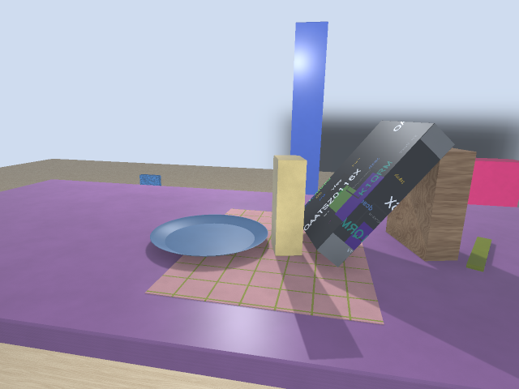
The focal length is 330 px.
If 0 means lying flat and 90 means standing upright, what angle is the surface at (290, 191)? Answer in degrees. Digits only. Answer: 90
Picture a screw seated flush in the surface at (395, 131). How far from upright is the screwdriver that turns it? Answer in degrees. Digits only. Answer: 50
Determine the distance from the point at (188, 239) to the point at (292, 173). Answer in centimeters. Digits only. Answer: 20.1
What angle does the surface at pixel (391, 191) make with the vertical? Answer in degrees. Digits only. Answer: 0
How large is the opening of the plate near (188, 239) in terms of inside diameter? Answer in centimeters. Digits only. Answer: 18.3
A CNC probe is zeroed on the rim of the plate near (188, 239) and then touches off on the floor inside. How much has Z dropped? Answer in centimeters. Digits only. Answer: 1.1
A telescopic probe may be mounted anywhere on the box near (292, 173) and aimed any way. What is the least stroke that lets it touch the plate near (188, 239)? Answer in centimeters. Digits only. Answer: 0.5
